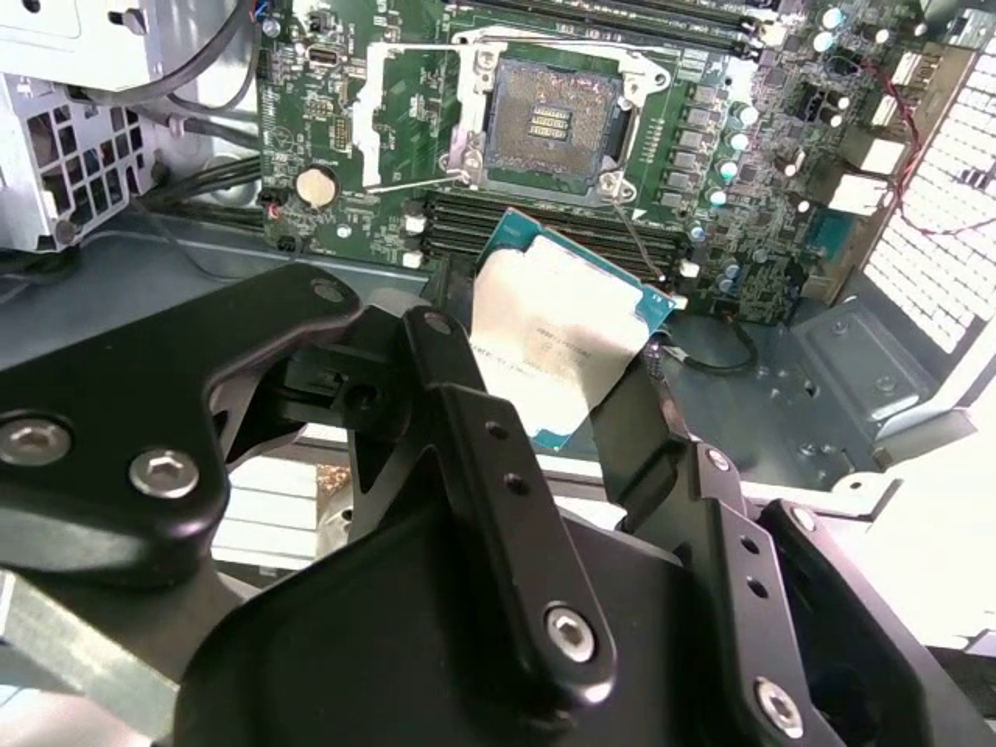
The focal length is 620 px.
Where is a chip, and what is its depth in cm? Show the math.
Position in the image: (567, 312)
Endpoints: (473, 294), (619, 378)
Span in the image = √((619 − 473)² + (378 − 294)²) = 168 px
Actual span ≈ 4.1 cm
Distance from the camera = focal length × actual span ÷ span in the image = 620 × 4.1 ÷ 168 = 15.1 cm
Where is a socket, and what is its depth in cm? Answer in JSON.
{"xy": [543, 125], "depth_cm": 30.0}
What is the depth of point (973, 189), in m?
0.244
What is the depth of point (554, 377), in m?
0.150
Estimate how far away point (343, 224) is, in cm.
33.5
